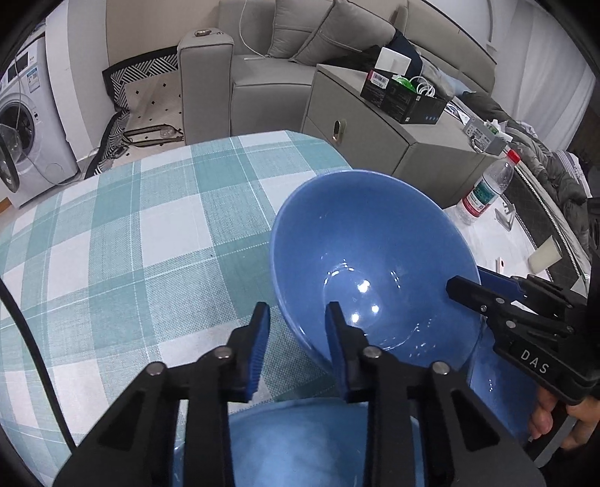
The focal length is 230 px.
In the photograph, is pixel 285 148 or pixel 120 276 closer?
pixel 120 276

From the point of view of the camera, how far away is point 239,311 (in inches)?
7.43

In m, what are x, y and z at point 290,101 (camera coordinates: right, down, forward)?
(-0.034, -0.572, 0.762)

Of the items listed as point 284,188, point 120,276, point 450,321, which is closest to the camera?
point 450,321

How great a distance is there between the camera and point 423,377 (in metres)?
0.065

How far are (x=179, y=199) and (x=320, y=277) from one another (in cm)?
18.1

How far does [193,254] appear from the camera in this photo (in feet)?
0.679

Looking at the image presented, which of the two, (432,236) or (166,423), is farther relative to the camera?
(432,236)

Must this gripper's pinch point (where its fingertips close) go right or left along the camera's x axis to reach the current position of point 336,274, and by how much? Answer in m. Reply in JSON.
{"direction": "right", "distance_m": 0.033}

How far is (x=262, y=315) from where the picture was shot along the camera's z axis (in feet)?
0.360

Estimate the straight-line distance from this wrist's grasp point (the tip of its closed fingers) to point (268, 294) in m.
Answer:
0.076

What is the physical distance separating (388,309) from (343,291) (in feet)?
0.148

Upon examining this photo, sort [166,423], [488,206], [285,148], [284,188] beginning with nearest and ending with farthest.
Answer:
1. [166,423]
2. [284,188]
3. [285,148]
4. [488,206]

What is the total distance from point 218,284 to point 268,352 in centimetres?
7.5

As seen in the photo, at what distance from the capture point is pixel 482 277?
15.0cm

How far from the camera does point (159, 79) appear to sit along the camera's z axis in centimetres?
94.9

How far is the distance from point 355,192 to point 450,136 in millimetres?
453

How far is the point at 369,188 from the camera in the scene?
7.28 inches

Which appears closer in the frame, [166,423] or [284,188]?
[166,423]

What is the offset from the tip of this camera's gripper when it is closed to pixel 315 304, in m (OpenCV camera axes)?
(0.013, 0.007, 0.040)

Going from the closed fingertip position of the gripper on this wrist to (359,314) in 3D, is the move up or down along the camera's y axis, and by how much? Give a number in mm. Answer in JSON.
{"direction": "down", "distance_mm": 22}

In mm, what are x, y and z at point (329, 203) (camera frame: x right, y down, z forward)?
(24, -36, 179)

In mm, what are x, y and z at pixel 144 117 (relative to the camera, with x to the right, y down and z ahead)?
(-982, -844, 1044)

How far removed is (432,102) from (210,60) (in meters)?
0.658

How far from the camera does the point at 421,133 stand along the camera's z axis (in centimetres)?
36.5

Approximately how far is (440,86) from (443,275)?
4.185 feet

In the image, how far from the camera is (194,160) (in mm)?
271
